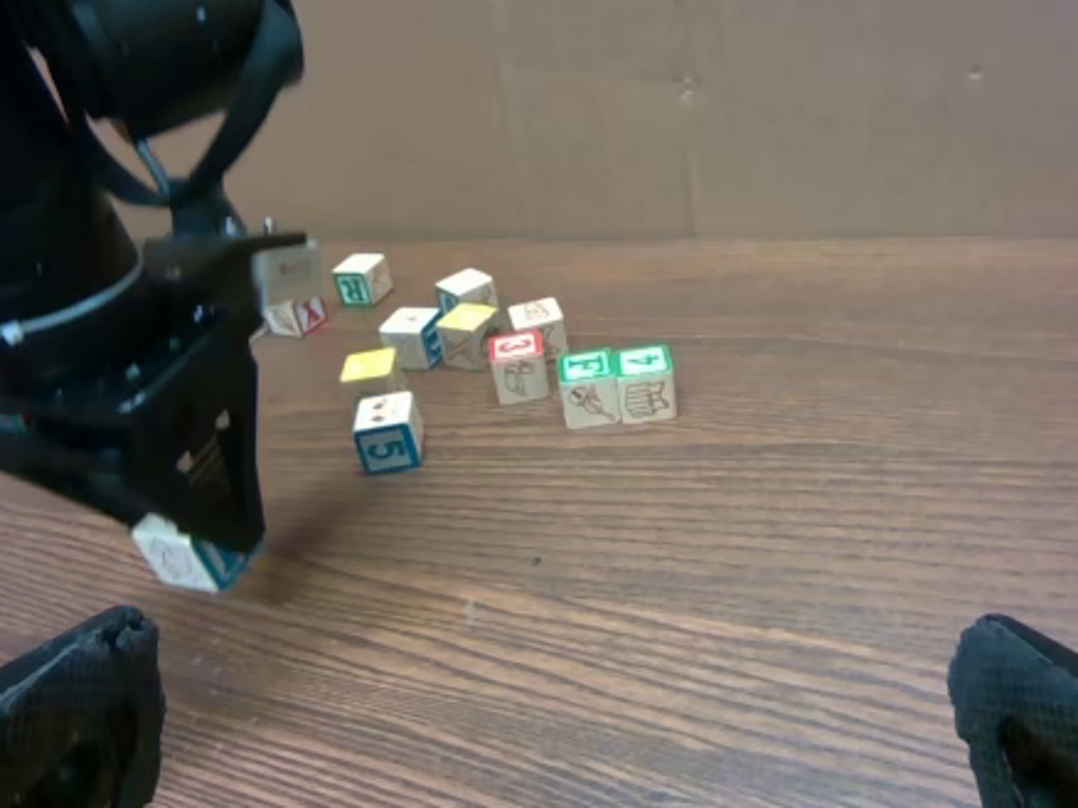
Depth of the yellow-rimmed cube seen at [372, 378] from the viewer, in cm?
45.8 centimeters.

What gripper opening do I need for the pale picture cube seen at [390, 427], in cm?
3.4 centimeters.

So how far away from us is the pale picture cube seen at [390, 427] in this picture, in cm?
41.5 centimeters.

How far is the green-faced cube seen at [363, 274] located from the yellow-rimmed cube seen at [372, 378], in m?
0.165 meters.

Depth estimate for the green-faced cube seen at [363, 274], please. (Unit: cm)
59.9 centimeters.

